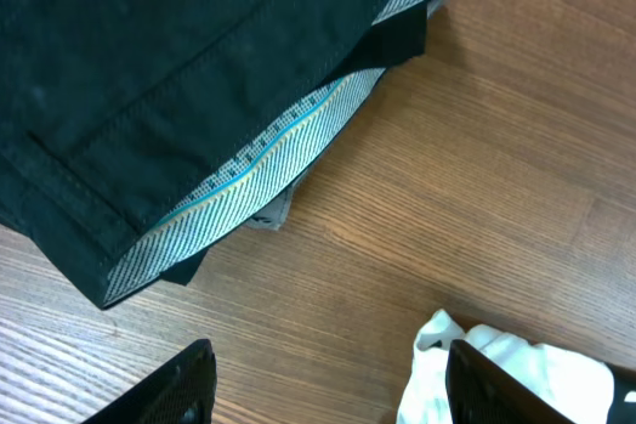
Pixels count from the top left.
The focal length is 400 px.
**Say someone nudges the white cloth at x=569, y=378 straight toward the middle of the picture. Would it slide left or right?**
Left

**To back away from the white cloth at x=569, y=378, should the gripper move toward the left or right side of the image?**
Left

